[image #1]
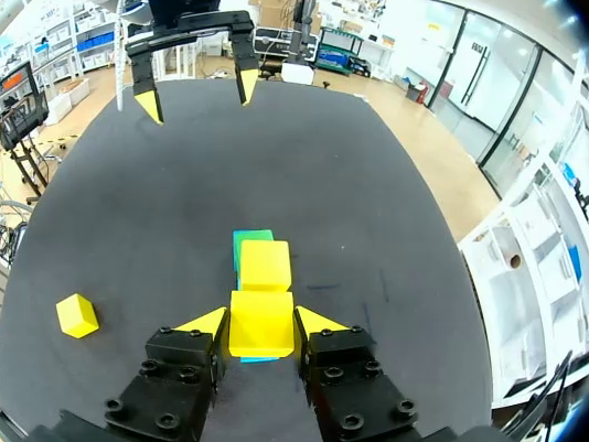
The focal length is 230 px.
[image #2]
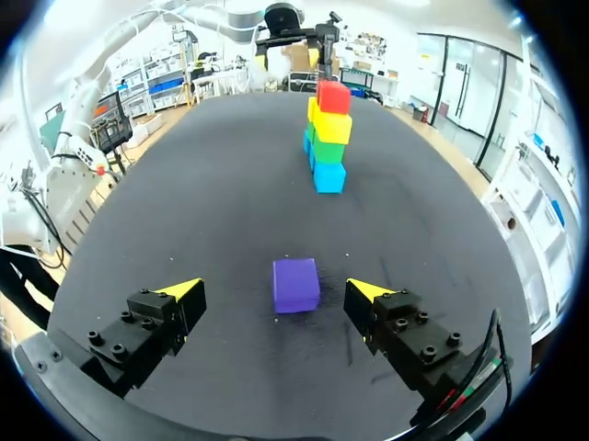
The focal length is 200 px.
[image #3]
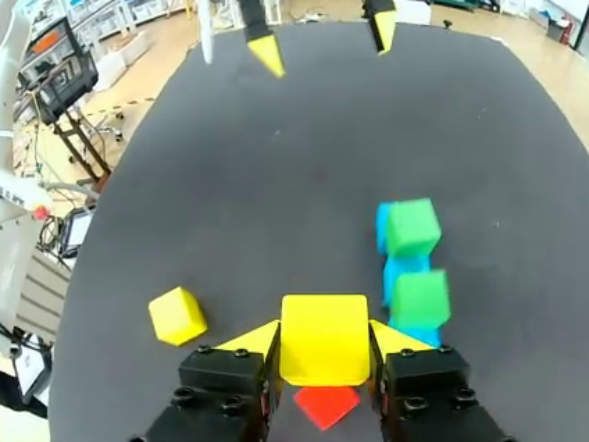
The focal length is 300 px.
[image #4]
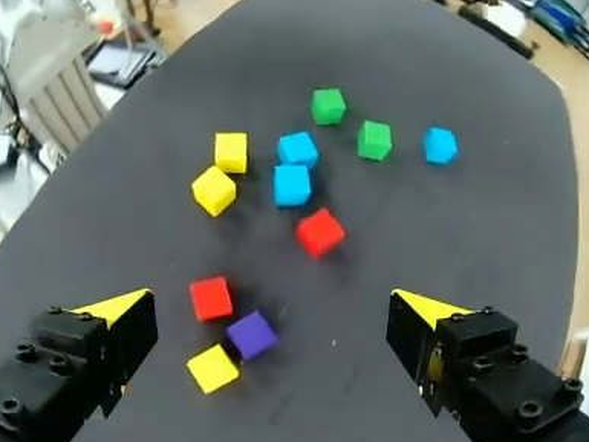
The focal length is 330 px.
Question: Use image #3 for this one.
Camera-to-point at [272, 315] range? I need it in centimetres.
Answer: 22.0 cm from the camera.

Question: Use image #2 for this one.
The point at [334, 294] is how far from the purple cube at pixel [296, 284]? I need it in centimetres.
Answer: The distance is about 4.4 cm.

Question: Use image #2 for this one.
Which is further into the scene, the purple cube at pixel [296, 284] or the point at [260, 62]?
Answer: The point at [260, 62] is deeper.

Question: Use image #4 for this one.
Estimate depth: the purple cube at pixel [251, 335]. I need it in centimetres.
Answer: Roughly 24.6 cm.

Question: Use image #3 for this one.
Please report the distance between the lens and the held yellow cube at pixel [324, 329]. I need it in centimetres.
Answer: Approximately 9.7 cm.

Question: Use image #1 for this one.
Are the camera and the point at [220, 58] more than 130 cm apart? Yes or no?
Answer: Yes

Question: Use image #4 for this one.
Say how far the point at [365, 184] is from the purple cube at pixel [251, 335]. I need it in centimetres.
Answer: That's roughly 19.6 cm.

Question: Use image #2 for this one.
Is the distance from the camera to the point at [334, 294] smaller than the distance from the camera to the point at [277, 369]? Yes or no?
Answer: No

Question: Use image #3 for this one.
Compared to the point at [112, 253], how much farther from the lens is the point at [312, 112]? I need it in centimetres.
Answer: Something like 6.7 cm.

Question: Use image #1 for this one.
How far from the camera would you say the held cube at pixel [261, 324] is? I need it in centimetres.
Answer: That's 9.8 cm.

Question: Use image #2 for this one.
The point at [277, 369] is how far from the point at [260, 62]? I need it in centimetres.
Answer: About 45.4 cm apart.

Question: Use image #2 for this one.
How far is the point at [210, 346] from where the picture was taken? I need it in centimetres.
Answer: 11.0 cm.

